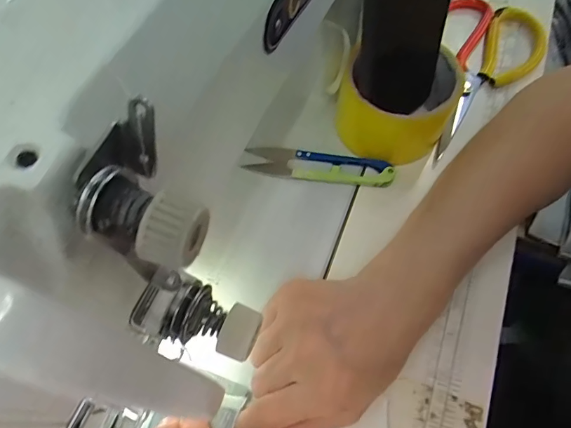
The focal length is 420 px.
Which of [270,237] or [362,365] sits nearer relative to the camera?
[362,365]

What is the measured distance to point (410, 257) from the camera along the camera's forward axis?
264 mm

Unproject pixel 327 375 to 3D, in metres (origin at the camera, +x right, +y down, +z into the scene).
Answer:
(0.021, 0.081, 0.211)

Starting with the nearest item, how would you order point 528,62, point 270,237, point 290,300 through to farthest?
point 290,300 < point 270,237 < point 528,62

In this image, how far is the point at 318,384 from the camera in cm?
21.1

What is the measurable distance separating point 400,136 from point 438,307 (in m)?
0.124

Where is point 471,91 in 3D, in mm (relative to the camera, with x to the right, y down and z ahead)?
(160, -105, 359)

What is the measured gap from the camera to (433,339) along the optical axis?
27.3 centimetres

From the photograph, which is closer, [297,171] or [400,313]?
[400,313]

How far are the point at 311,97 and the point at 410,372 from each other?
0.737 ft

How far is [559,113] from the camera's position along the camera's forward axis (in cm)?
28.5

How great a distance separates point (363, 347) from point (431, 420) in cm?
7.8

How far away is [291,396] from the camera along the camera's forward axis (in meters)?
0.215

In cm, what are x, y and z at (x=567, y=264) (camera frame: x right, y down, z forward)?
(35.7, 6.4, 53.0)

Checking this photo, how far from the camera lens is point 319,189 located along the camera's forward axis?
0.327 metres

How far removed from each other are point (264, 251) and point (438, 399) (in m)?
0.147

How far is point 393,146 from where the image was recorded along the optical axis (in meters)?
0.316

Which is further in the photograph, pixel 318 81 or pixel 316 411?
pixel 318 81

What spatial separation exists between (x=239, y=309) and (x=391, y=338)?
11.2cm

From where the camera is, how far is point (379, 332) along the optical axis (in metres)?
0.229

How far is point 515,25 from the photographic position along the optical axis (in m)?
0.401

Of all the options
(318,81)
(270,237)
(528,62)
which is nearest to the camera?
(270,237)

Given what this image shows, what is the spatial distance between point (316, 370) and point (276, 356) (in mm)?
27
